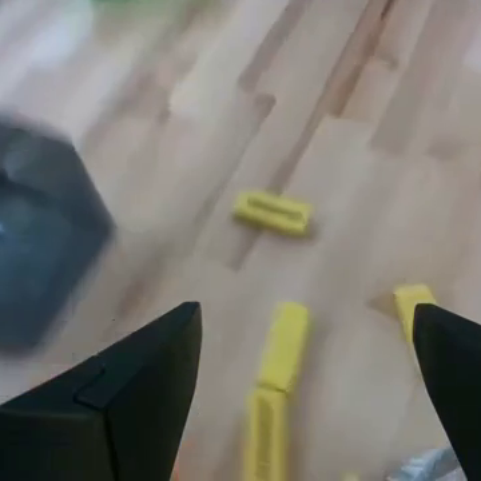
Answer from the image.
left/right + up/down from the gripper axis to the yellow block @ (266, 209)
1.2 cm left, 2.6 cm down.
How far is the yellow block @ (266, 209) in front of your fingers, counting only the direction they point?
~20.3 cm.
